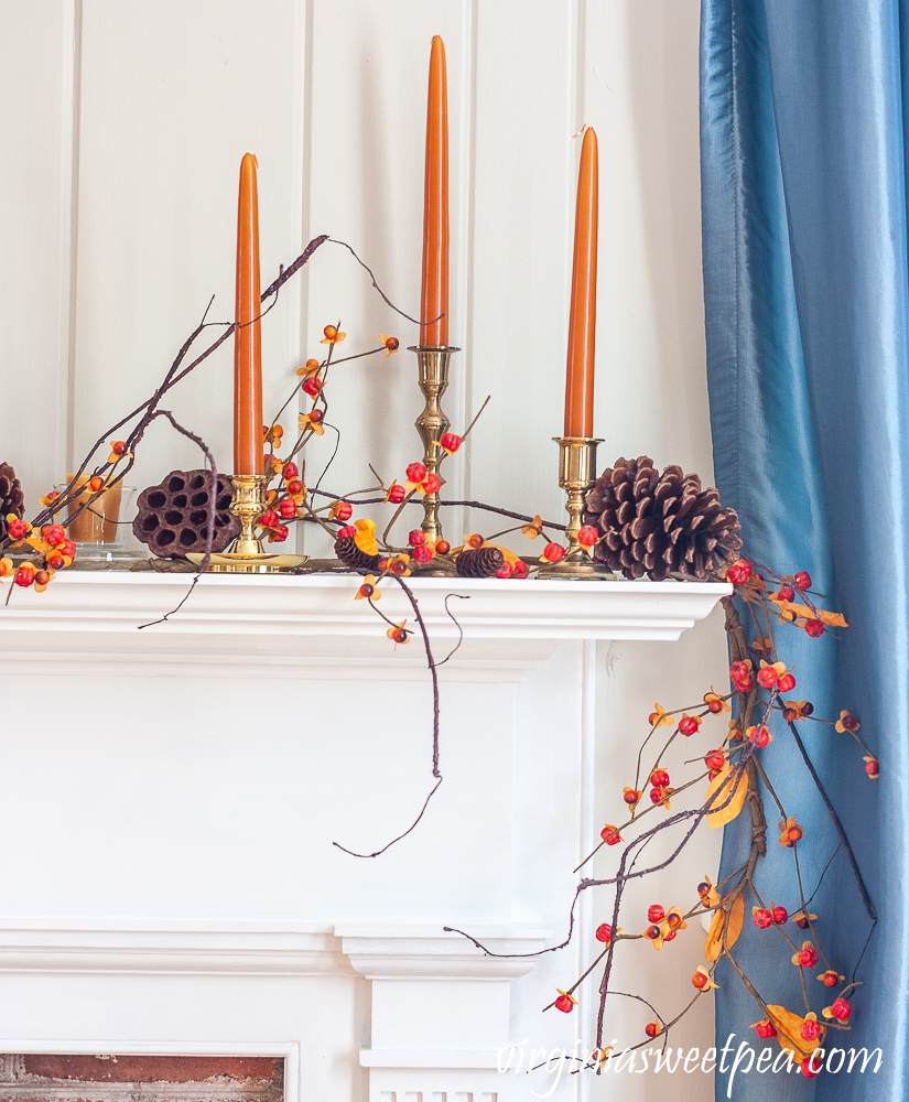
Camera-to-large pine cone at (x=660, y=522) range? 0.756 metres
what depth is the brass candlestick at (x=432, y=443) at 0.839 metres
How far does the orange taper candle at (x=247, y=330) lie from the point of view of this shot? 0.753 metres
I'm checking: the brown lotus seed pod at (x=184, y=515) further than 0.5 metres from the camera? Answer yes or no. yes
